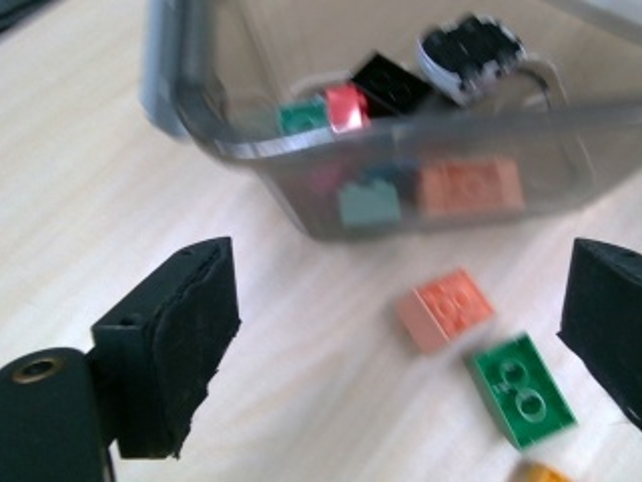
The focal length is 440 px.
The orange square brick at (444, 306) has a depth from the camera of 9 inches.
Looking through the camera, the green brick at (524, 400) is about 9 inches away.
